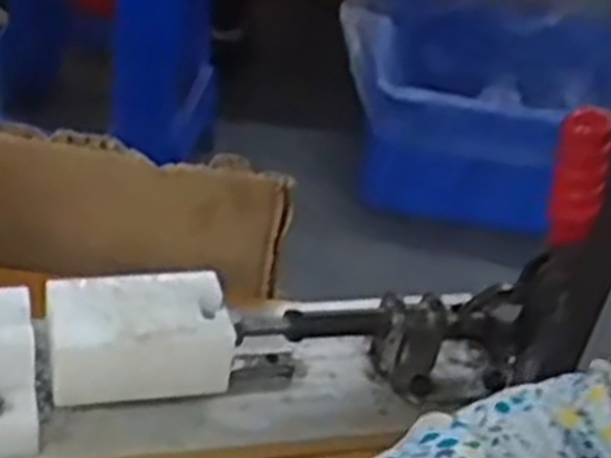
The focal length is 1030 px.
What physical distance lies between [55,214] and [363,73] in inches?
48.60

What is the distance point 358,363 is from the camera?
1.502 ft

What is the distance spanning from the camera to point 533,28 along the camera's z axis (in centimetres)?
175.9

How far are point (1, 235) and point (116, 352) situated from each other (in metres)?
0.142

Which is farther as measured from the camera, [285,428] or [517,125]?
[517,125]

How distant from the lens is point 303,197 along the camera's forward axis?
67.12 inches

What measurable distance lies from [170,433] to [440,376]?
0.128 meters

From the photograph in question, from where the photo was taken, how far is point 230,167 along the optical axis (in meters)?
0.482

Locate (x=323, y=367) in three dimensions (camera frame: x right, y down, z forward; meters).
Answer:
(0.008, 0.060, 0.451)

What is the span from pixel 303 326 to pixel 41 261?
0.151 meters

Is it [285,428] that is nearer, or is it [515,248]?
[285,428]

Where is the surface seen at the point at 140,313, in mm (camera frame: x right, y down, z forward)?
(-64, 33, 398)

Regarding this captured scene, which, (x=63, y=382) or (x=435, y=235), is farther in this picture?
(x=435, y=235)

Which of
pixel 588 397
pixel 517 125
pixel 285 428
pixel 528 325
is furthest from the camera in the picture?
pixel 517 125

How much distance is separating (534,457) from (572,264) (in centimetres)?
13.1

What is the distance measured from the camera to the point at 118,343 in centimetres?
38.8

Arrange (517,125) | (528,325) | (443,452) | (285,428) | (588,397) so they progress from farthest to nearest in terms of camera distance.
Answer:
(517,125)
(528,325)
(285,428)
(588,397)
(443,452)

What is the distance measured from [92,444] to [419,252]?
4.428ft

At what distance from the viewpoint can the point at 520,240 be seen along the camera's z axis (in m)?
1.728

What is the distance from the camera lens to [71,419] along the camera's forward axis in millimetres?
401

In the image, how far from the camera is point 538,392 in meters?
0.363

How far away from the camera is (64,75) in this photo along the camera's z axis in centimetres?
173.7

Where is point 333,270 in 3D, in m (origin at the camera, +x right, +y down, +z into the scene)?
(0.045, 0.068, 1.686)
